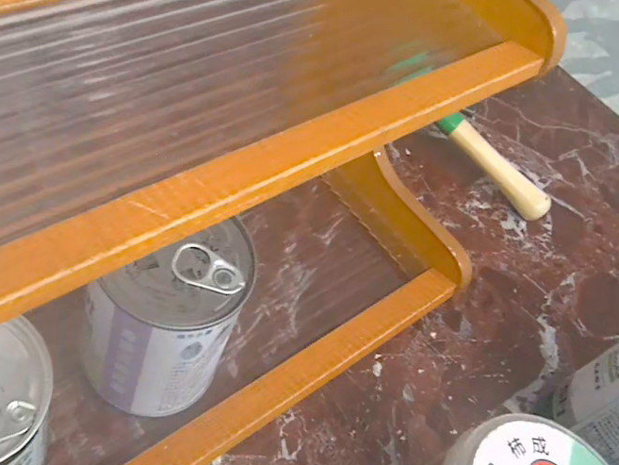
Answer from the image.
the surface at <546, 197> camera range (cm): 52.8
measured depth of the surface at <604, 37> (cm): 74.4
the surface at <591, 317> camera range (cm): 49.8
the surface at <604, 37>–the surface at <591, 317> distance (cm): 35.9
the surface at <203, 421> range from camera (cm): 31.5
